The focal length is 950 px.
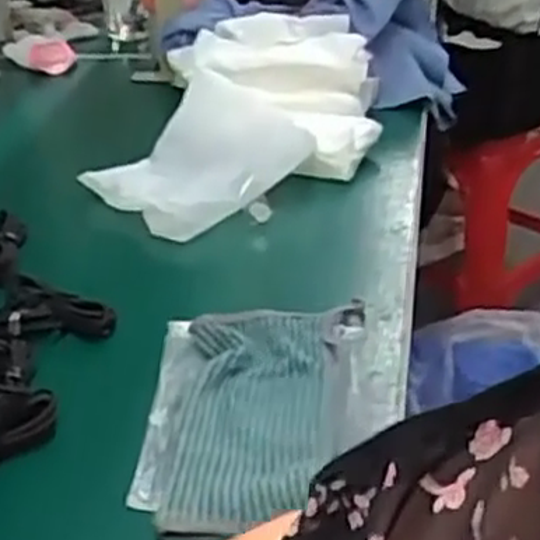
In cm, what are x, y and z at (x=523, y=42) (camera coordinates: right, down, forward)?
(45.7, -41.0, 174.4)

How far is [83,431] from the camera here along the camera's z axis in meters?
0.688

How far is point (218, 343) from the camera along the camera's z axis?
698 millimetres

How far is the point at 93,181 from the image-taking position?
946 mm

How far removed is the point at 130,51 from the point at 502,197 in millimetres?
886

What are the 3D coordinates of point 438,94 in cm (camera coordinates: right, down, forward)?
(19.6, -20.5, 112.0)

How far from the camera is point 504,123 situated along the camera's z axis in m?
1.780

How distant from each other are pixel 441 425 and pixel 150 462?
1.102ft

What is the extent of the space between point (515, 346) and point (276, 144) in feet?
2.540

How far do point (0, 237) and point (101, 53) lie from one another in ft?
1.893

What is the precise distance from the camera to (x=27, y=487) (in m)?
0.626

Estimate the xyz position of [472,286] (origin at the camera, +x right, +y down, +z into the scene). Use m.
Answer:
(0.429, 0.034, 2.058)

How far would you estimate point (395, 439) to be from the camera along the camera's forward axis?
300 mm

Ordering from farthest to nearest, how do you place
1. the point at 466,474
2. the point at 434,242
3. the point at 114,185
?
1. the point at 434,242
2. the point at 114,185
3. the point at 466,474

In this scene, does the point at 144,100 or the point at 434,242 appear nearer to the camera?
the point at 144,100

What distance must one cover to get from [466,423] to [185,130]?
2.288 feet

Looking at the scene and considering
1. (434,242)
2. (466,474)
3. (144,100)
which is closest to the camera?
(466,474)

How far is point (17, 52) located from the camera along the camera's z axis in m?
1.364

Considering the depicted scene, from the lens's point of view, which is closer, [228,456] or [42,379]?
[228,456]

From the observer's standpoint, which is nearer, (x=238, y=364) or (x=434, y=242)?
(x=238, y=364)

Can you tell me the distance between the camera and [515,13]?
1.684 meters

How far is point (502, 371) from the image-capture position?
1.556 m

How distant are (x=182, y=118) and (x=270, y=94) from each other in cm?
12.9
